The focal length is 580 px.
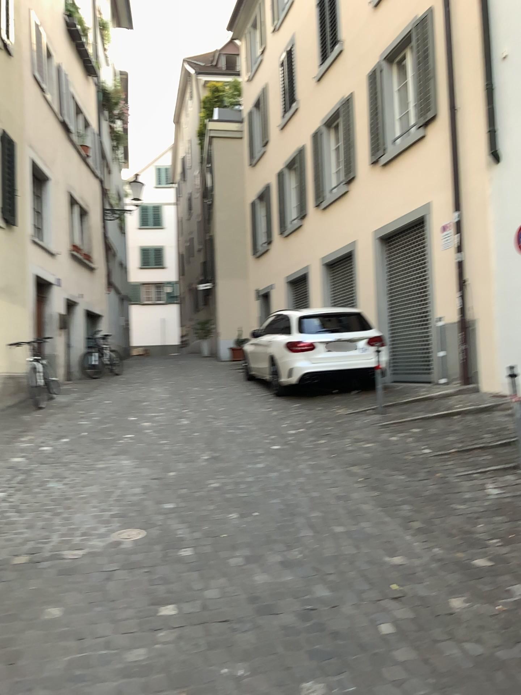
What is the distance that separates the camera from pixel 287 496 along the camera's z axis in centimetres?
418

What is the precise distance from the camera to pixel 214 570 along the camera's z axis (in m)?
3.01

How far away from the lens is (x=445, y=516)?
3.75 meters

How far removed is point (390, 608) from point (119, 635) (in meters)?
1.19

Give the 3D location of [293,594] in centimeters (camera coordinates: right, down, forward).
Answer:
(15, 117, 274)

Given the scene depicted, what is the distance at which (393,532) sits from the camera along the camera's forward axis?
137 inches

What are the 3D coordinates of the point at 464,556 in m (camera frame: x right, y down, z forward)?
(1.09, 1.14, 3.14)

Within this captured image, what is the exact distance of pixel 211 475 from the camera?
472 cm

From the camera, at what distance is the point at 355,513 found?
12.5ft

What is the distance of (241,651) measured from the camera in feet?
7.56

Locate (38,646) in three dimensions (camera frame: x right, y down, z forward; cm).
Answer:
(-91, 122, 236)

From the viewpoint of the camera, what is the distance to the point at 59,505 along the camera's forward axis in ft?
13.1

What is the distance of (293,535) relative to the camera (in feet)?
11.4

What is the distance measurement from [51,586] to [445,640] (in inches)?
72.5
